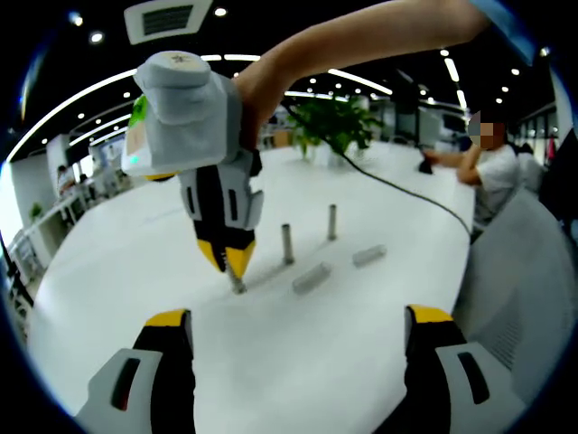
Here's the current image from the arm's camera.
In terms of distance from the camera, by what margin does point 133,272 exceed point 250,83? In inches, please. 4.6
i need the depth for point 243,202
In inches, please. 5.6
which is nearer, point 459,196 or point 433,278 point 433,278
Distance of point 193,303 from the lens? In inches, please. 7.8
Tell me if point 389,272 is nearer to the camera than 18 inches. Yes
